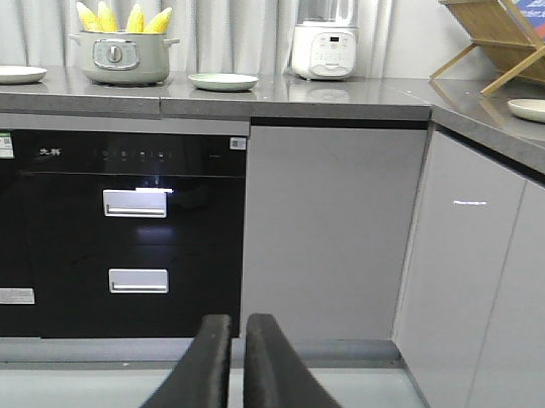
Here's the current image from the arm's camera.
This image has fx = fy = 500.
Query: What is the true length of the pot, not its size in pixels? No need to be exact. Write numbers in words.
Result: twenty-three centimetres
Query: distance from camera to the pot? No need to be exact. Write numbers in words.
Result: one hundred thirty-one centimetres
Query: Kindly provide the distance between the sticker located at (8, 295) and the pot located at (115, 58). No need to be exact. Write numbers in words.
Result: seventy-two centimetres
